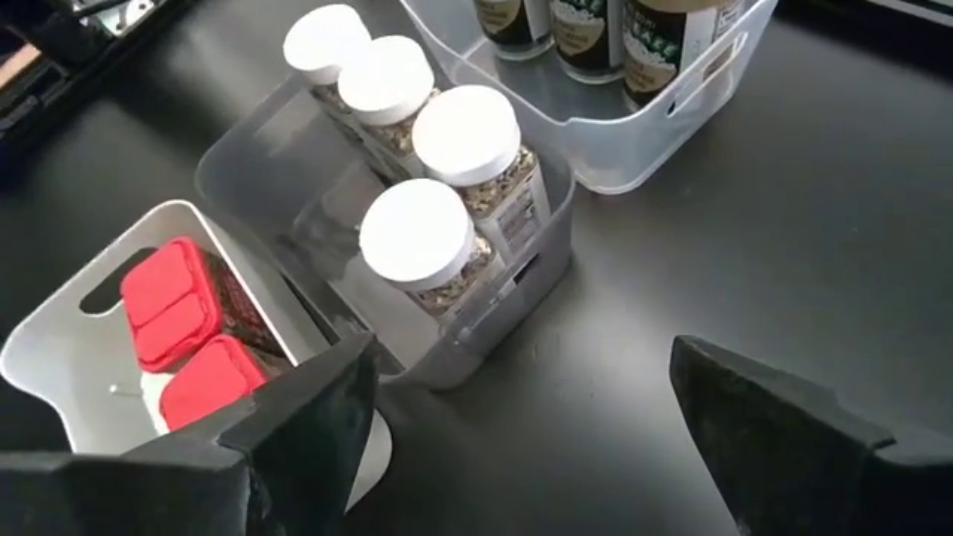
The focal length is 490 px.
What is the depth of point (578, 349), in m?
0.277
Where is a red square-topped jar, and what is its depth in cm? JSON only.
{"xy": [186, 302], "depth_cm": 25.0}
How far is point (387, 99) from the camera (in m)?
0.230
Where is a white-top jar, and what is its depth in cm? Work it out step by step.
Position in the image: (425, 250)
Endpoints: (379, 196), (474, 291)
Apparent size = sqrt((474 - 379)**2 + (291 - 196)**2) = 134 px
Actual size ~ 5.7 cm
Depth = focal length * actual size / apparent size = 490 * 5.7 / 134 = 20.8 cm
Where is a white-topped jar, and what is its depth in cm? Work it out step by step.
Position in the image: (384, 82)
Endpoints: (362, 128), (433, 87)
Apparent size = sqrt((433 - 362)**2 + (128 - 87)**2) = 82 px
Actual size ~ 4.0 cm
Depth = focal length * actual size / apparent size = 490 * 4.0 / 82 = 23.9 cm
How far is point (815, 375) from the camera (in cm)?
23.9
